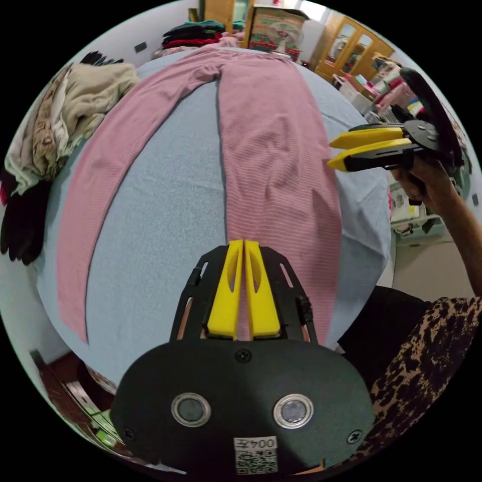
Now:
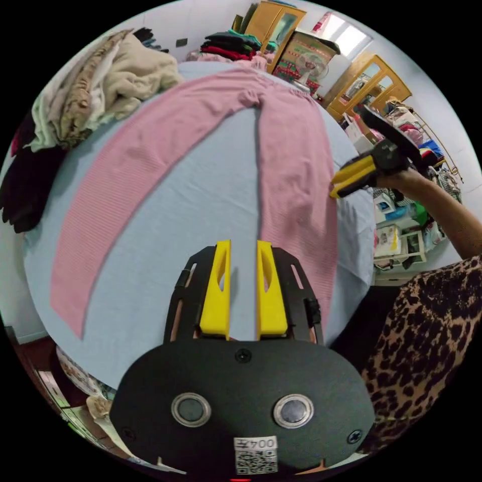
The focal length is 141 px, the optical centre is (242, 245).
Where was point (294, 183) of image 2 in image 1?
[268, 142]
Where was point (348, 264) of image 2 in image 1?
[357, 234]
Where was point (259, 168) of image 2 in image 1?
[221, 136]
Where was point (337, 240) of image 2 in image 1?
[340, 204]
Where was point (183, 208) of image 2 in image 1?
[142, 203]
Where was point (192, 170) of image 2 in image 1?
[148, 162]
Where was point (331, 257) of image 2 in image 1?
[332, 227]
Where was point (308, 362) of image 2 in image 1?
on the gripper
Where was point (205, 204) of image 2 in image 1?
[162, 193]
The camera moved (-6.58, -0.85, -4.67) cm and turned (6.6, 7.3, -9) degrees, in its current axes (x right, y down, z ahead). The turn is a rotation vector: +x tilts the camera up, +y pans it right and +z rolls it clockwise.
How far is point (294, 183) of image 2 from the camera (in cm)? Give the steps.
Same point in image 1: (268, 142)
Lens distortion: too large to triangulate
Estimated depth ≈ 25.6 cm
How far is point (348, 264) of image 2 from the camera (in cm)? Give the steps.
Same point in image 1: (357, 234)
Lens distortion: too large to triangulate
Estimated depth ≈ 27.1 cm
